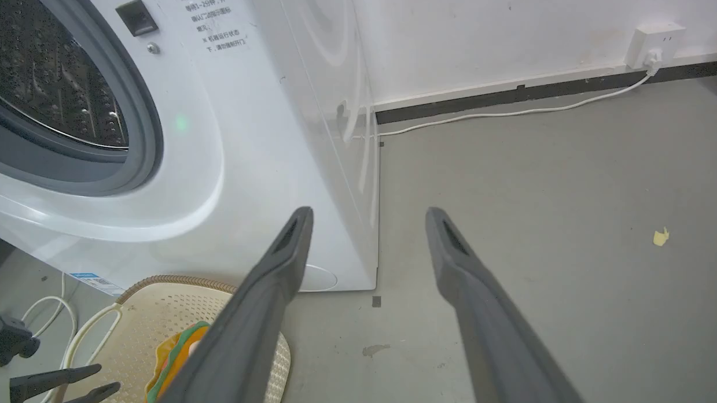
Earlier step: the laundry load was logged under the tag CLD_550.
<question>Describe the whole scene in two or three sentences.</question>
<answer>A white front-loading washing machine stands on a grey floor beside a white wall, with a beige laundry basket holding some colourful items in front of it. A white cable runs along the base of the wall to a plug in a wall outlet. Dark gripper fingers reach into view from the bottom of the photo.</answer>
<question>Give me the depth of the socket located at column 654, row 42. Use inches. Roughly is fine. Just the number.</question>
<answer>27</answer>
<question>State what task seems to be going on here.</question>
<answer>The robot seems to be doing a laundry task, probably moving items between the basket and the washing machine.</answer>
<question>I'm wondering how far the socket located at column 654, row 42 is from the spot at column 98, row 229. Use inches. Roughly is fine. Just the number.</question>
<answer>49</answer>
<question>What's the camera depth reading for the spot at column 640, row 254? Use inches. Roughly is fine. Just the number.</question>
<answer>18</answer>
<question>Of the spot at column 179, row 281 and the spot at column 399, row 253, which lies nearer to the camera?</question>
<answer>spot at column 179, row 281</answer>
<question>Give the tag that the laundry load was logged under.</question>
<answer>The laundry load was logged under the tag CLD_550.</answer>
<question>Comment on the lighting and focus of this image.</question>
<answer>The scene is evenly lit and mostly clear, though the nearby gripper fingers look a little soft.</answer>
